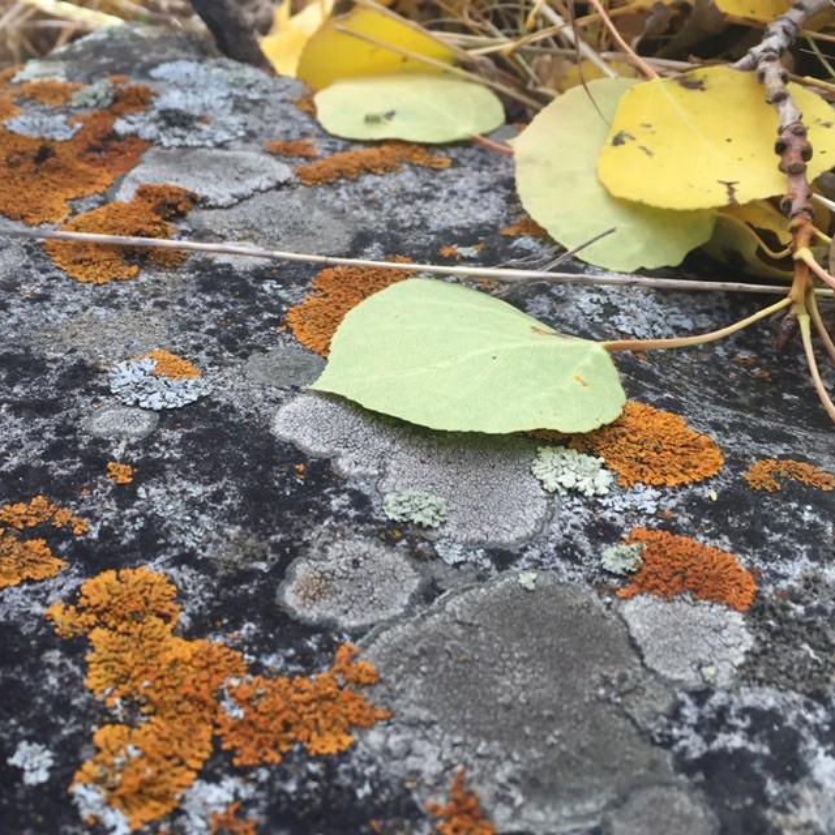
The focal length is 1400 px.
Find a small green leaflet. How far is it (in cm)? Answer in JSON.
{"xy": [466, 365], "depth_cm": 22.4}
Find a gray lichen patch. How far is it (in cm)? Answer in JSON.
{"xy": [427, 467], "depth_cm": 21.6}
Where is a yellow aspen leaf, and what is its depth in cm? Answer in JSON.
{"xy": [709, 141], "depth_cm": 25.8}
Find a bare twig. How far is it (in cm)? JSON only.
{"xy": [282, 253], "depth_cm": 24.9}
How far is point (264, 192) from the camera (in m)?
0.289
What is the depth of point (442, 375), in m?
0.222
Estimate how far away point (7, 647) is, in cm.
19.0
